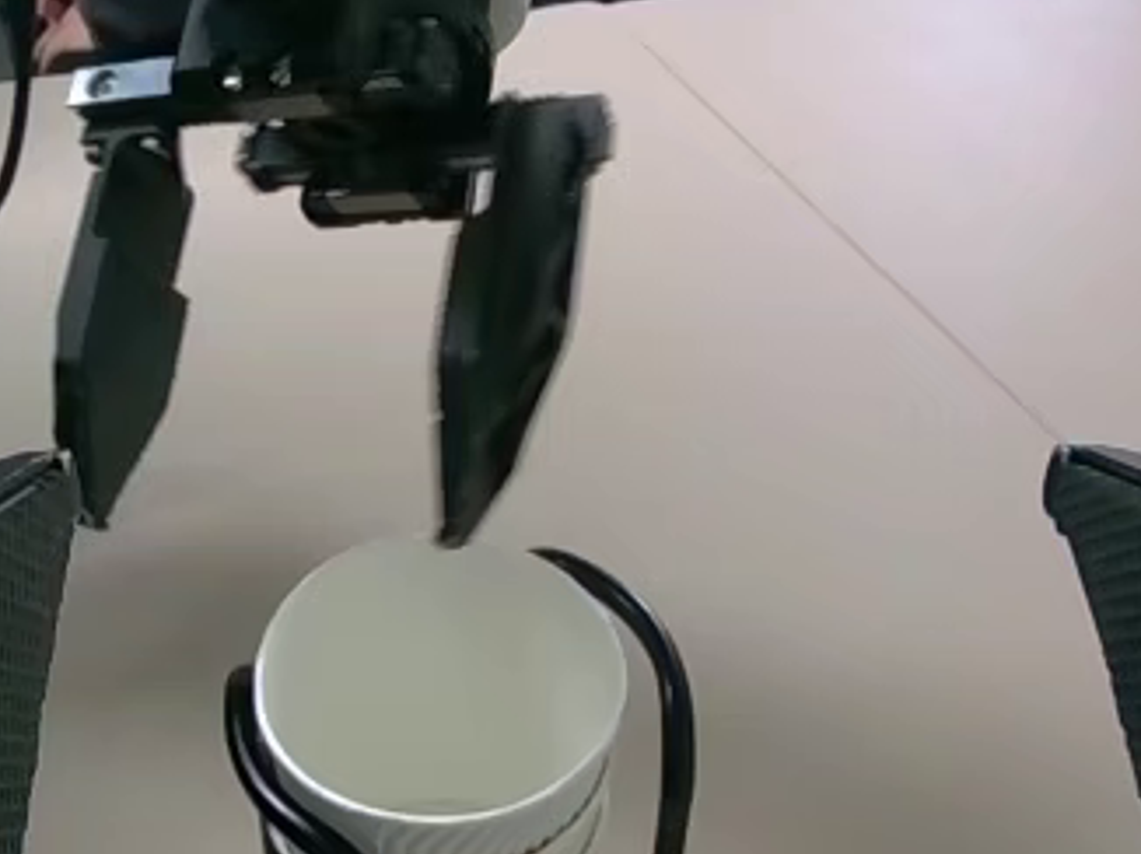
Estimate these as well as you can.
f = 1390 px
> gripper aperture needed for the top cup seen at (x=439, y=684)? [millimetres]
67mm.
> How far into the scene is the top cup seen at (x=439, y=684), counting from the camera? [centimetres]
25.7cm.
